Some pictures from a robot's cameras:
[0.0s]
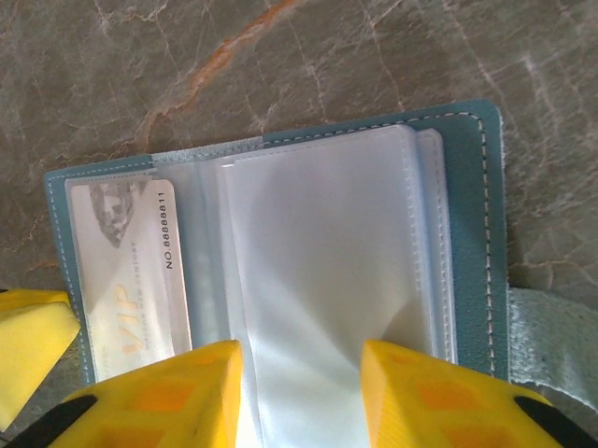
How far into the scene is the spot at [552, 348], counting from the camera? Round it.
Roughly 3in
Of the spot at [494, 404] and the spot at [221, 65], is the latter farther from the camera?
Yes
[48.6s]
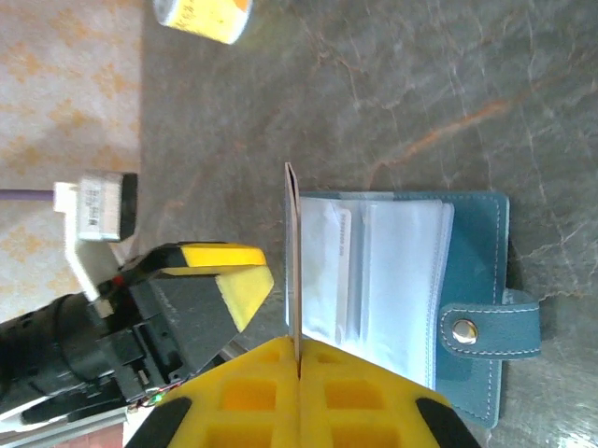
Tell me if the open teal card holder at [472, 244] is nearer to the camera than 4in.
No
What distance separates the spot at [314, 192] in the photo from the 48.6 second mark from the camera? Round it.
Roughly 10in
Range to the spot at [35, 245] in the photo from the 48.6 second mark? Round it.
Roughly 23in
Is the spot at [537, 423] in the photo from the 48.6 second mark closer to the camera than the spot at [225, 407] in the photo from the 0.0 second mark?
No
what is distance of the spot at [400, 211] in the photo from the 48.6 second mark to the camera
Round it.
Roughly 7in
